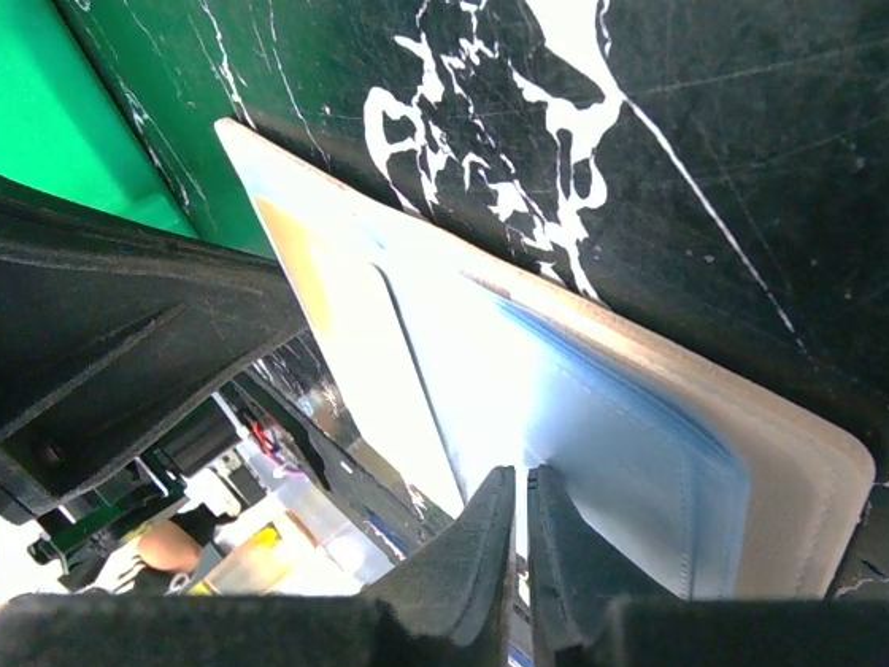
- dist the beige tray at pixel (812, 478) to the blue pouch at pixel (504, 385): 0.06 m
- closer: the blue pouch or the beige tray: the beige tray
